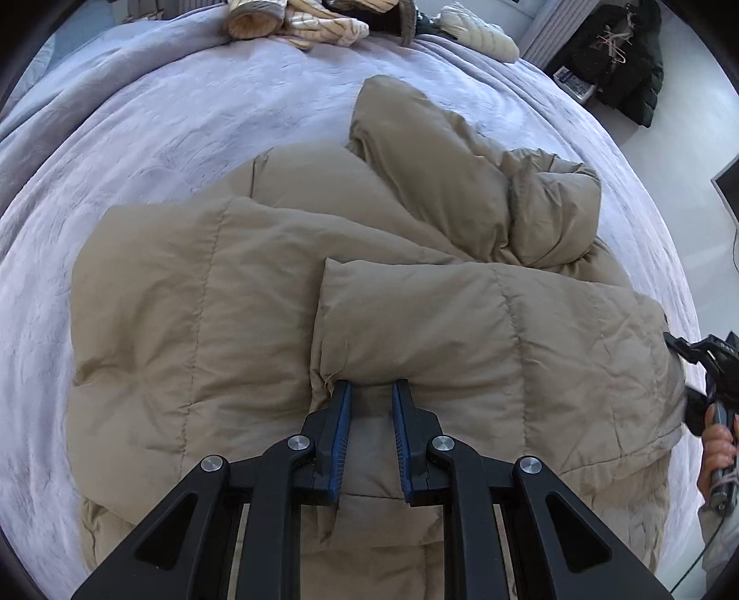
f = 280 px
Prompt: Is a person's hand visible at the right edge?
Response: Yes, it is.

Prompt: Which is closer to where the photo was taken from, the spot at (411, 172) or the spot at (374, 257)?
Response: spot at (374, 257)

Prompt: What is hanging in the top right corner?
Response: It is a dark, puffy coat.

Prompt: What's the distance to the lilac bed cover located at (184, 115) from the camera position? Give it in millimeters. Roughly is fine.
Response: 197

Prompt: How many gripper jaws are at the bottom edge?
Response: Two jaws.

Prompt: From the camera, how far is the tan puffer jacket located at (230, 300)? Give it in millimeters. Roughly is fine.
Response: 108

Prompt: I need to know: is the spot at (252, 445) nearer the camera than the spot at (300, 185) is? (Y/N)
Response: Y.

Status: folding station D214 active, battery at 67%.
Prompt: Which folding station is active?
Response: The active folding station is D214.

